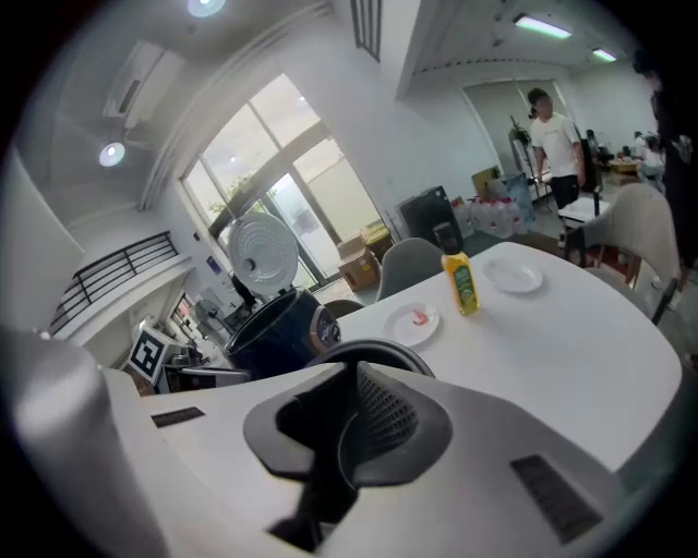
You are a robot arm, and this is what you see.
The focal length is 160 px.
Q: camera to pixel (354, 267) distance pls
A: The camera is 275.4 cm from pixel (354, 267).
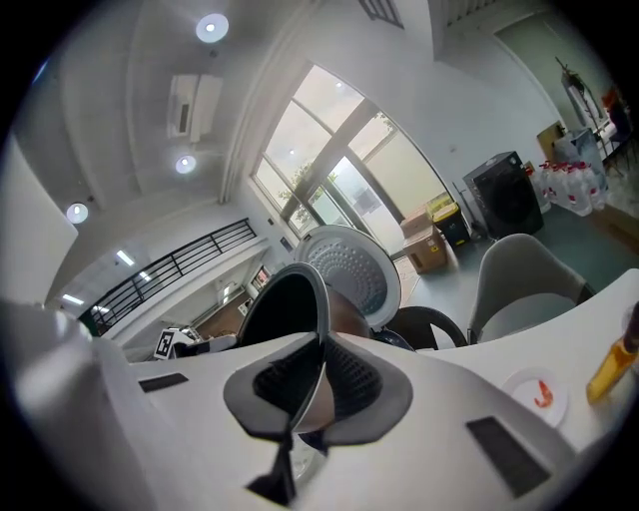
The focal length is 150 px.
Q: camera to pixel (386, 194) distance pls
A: The camera is 300.7 cm from pixel (386, 194).
